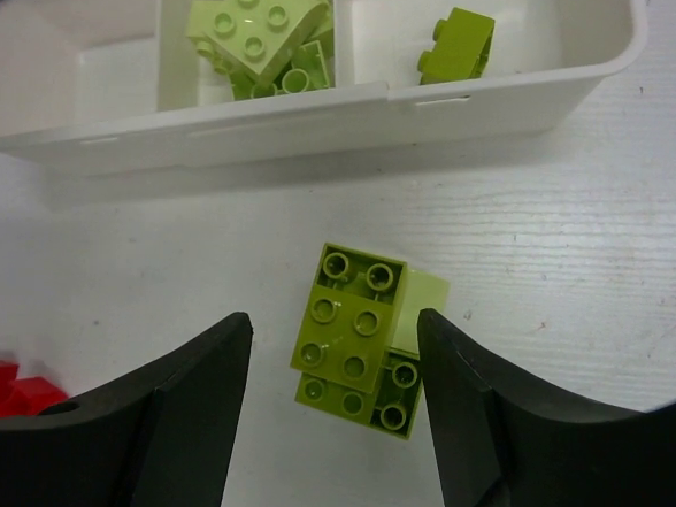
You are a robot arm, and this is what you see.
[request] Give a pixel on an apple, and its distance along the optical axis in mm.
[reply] This photo doesn't show any apple.
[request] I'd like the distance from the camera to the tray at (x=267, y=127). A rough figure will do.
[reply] Approximately 188 mm.
